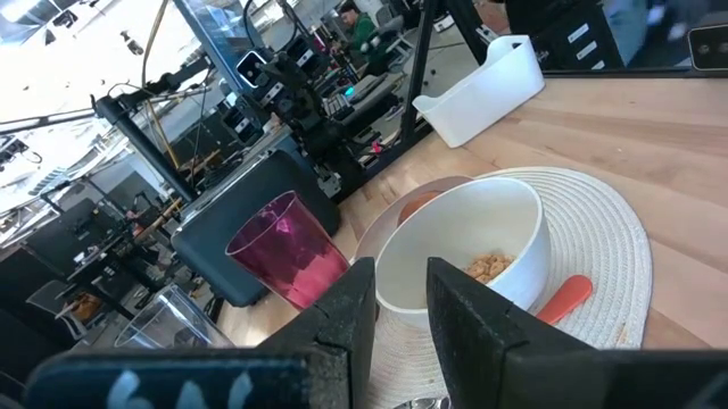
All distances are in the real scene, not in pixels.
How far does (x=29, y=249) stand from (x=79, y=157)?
1.298 metres

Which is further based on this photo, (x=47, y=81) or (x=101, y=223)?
(x=101, y=223)

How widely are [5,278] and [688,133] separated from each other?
6.228 meters

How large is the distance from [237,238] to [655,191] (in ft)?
1.251

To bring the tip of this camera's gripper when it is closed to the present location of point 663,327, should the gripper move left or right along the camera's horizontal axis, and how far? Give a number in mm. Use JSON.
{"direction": "right", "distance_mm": 168}

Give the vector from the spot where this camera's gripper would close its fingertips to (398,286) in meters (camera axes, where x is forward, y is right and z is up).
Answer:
(0.217, 0.018, -0.051)

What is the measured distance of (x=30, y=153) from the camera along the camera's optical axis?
4.171 meters

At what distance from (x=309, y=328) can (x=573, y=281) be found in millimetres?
270

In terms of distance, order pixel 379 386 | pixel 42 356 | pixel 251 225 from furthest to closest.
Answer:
pixel 42 356 → pixel 251 225 → pixel 379 386

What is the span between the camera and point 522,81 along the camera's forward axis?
0.567 m

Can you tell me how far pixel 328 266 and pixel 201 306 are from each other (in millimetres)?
492

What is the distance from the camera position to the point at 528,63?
0.555 meters

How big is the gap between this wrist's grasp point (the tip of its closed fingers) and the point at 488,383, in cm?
5.0

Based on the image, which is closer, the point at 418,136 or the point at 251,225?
the point at 251,225

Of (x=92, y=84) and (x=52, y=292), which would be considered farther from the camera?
(x=52, y=292)

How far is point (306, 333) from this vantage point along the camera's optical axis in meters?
0.063

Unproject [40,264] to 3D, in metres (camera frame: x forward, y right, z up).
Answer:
(4.557, -4.092, -0.700)

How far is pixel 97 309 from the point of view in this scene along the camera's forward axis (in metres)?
4.700

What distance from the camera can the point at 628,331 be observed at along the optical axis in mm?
229

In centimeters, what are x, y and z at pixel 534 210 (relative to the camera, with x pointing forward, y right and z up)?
(27.5, 12.5, -0.2)

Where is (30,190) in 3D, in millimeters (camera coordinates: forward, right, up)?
(4254, -3938, 210)

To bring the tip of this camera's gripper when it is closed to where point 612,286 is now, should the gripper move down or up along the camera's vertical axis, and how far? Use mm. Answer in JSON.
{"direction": "down", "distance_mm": 37}

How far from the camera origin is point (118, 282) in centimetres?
476.8

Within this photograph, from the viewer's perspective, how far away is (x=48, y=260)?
4.463 meters

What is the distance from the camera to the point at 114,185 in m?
4.655

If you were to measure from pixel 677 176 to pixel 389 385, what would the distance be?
0.294m

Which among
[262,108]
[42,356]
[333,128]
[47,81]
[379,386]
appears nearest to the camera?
[379,386]
